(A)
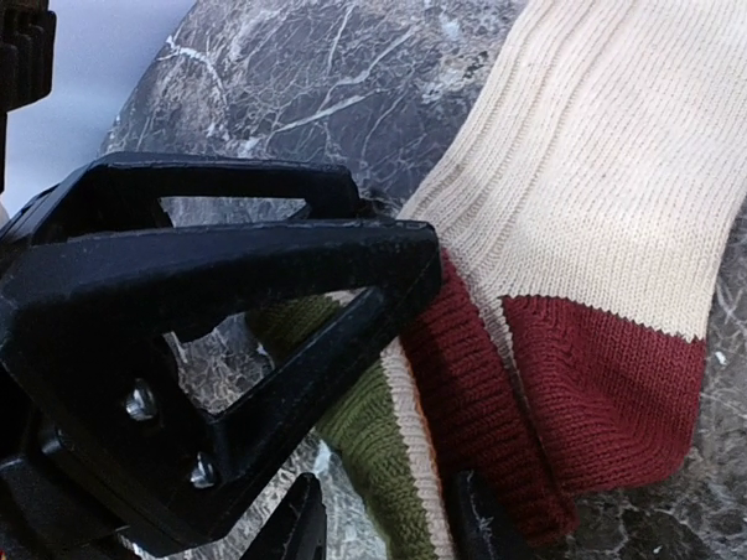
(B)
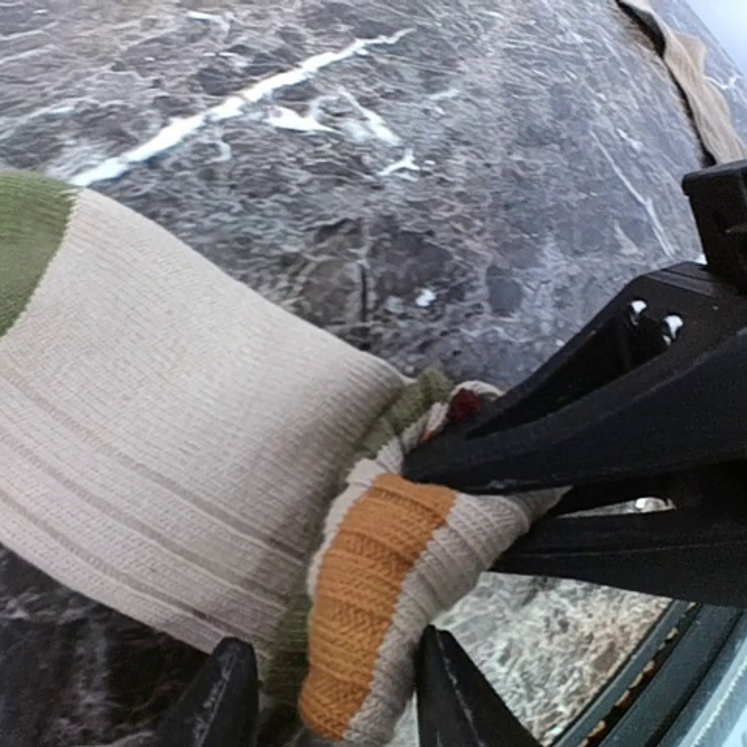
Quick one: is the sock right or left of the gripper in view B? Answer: left
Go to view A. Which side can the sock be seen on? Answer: right
